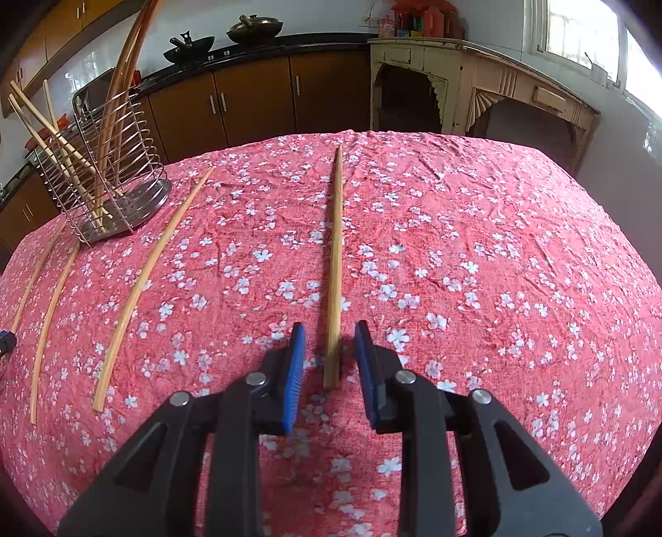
Query: ok so pixel <336, 328> and pixel <128, 243>, which one is further away from the camera in this shot
Use a full sentence.
Result: Between pixel <128, 243> and pixel <336, 328>, the one that lies farther from the camera is pixel <128, 243>.
Query: If I'm looking through this camera, how far away is pixel <486, 140> (inches)? No need to be exact. Use a full sentence.
Result: Relative to the camera, pixel <486, 140> sits at a depth of 13 in.
Query: Say the depth of pixel <434, 144>. Give it in inches. No need to be exact. Tell me briefly.
Result: The depth at pixel <434, 144> is 12 in.
Query: Pixel <434, 144> and pixel <399, 449>: distance (inches)? No need to be exact. Use a full sentence.
Result: The direct distance between pixel <434, 144> and pixel <399, 449> works out to 13 in.
Query: Which one is more distant from the lens: pixel <181, 76> or pixel <399, 449>? Use a full sentence.
Result: Of pixel <181, 76> and pixel <399, 449>, the one with the larger depth is pixel <181, 76>.
Query: Guess how far pixel <211, 204> is from the lens. Give it in inches. No need to be exact. Tell me briefly.
Result: The camera is separated from pixel <211, 204> by 8 in.
